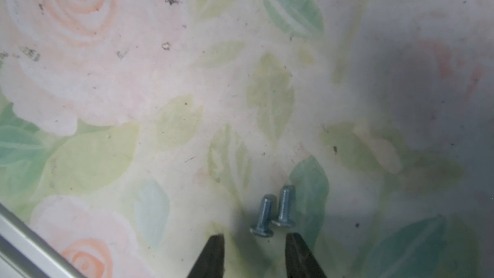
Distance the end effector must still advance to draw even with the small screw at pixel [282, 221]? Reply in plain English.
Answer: It's 1.2 cm.
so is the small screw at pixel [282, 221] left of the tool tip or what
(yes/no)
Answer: no
